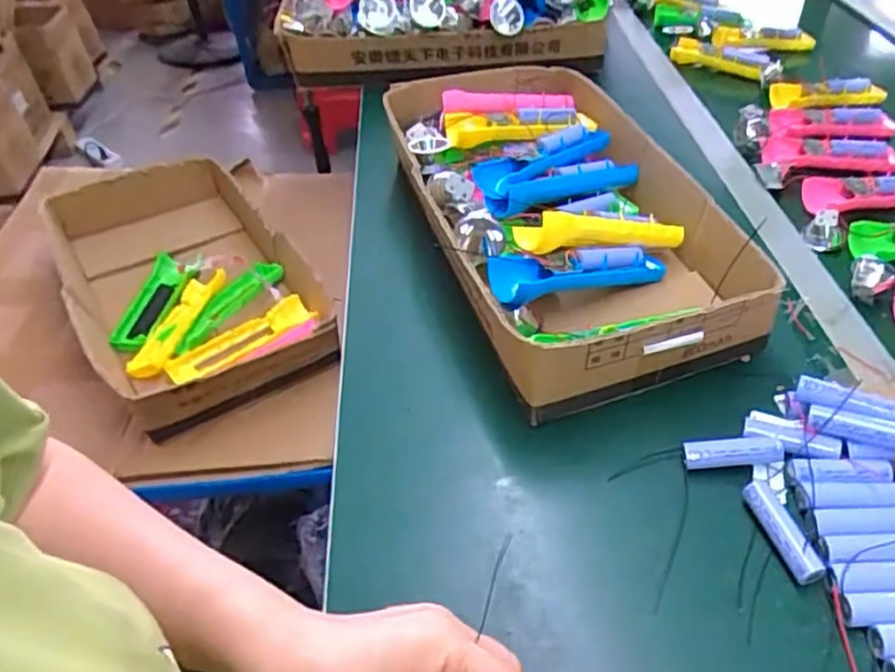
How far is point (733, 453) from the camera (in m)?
0.44
